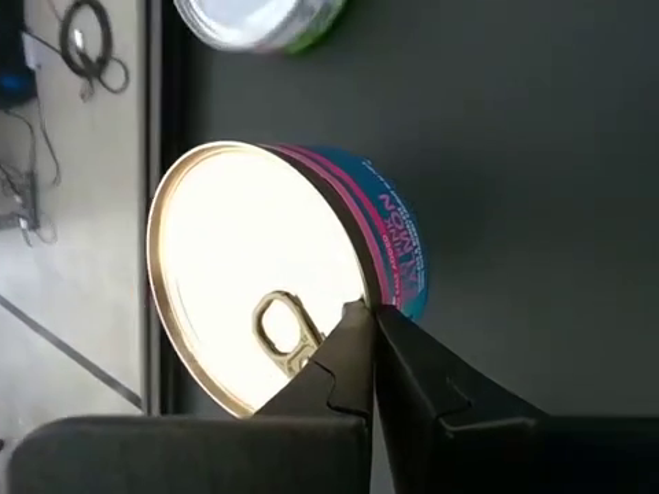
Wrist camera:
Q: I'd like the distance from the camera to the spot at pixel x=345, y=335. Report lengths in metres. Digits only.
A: 0.085
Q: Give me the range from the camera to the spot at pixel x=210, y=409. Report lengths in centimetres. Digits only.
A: 30.5
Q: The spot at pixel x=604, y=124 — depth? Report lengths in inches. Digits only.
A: 5.9
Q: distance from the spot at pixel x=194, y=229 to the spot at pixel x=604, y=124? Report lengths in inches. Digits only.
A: 5.6
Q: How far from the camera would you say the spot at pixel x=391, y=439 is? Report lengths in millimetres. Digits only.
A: 87
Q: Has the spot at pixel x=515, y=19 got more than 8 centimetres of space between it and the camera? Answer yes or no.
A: yes
